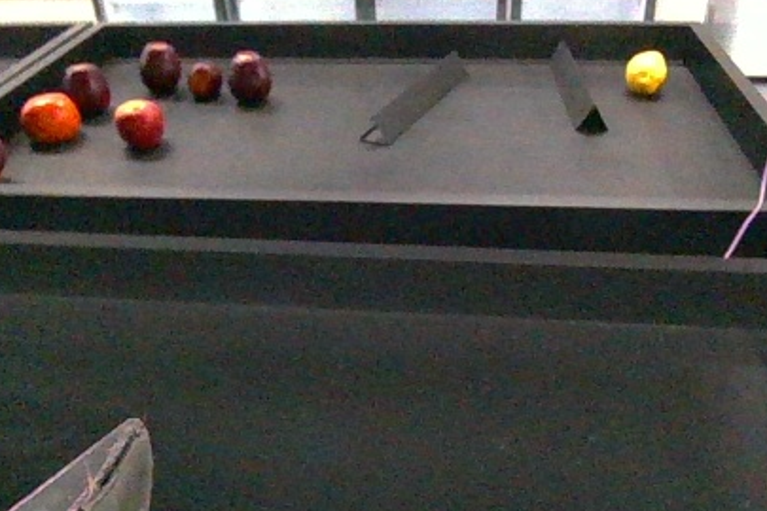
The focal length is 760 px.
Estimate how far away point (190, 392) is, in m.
0.70
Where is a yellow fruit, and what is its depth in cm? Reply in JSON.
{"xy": [648, 67], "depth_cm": 128.0}
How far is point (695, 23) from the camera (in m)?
1.44
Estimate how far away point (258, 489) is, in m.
0.60
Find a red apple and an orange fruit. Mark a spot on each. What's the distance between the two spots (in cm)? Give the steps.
Red apple: at (139, 118), depth ~ 111.6 cm
Orange fruit: at (50, 118), depth ~ 114.5 cm
Gap across the image ~ 14.7 cm
Depth gap = 114.5 - 111.6 = 2.9 cm
Total distance = sqrt(gap across the image**2 + depth gap**2) = sqrt(14.7**2 + 2.9**2) = 15.0 cm
